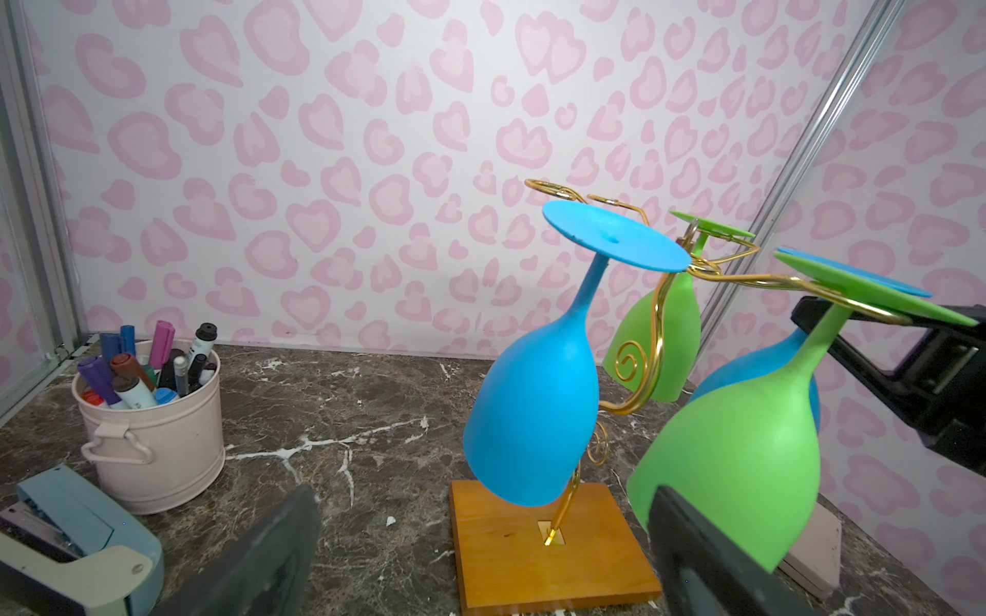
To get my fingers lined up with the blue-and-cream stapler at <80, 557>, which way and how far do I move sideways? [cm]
left 28.8
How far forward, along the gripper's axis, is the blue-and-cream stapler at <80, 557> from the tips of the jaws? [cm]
8.9
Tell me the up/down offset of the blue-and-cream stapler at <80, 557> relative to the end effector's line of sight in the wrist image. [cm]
down 17.6
